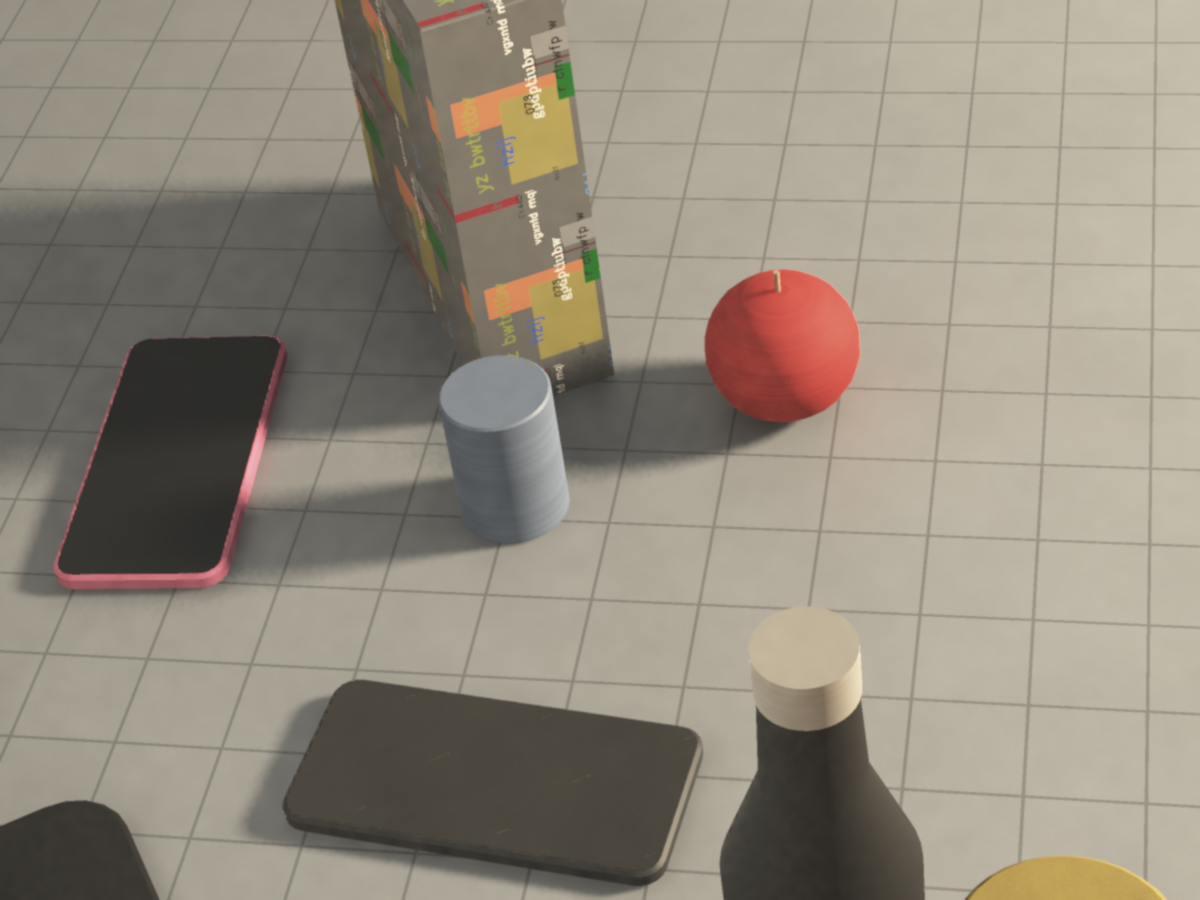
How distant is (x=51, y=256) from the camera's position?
48.46 inches

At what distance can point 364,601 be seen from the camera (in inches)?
40.72

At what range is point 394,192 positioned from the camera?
45.82 inches

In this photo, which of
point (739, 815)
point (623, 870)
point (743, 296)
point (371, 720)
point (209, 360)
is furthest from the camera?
point (209, 360)

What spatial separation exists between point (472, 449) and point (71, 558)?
0.183m

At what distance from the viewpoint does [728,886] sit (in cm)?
73.4

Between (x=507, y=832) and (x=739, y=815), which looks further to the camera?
(x=507, y=832)

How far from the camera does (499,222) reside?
104.3 cm

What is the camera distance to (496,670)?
0.998 meters

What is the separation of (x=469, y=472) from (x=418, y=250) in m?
0.164

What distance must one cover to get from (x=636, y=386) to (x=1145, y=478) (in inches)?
8.89

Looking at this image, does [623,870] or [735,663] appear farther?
[735,663]

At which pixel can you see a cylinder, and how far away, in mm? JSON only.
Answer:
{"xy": [504, 448], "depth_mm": 1012}

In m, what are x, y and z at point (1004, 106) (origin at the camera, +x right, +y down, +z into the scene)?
(0.199, -0.169, 1.235)

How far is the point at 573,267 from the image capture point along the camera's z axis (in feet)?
3.519

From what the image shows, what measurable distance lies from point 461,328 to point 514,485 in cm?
11.1

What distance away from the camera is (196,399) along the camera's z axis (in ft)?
3.698

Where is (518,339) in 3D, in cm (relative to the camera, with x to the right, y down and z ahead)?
(-3.5, -4.8, 108.6)
